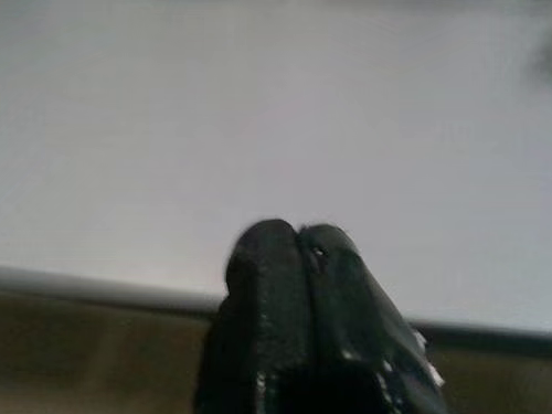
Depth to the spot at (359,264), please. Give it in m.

I'd estimate 0.076 m.

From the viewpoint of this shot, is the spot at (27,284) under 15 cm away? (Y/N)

N

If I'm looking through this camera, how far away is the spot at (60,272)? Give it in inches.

It's roughly 9.3 in from the lens.

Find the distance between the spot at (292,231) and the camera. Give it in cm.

I'd say 8.4 cm.

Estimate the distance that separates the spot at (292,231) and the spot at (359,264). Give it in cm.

Just about 1.5 cm.

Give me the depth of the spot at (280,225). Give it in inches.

Somewhere near 3.3 in.

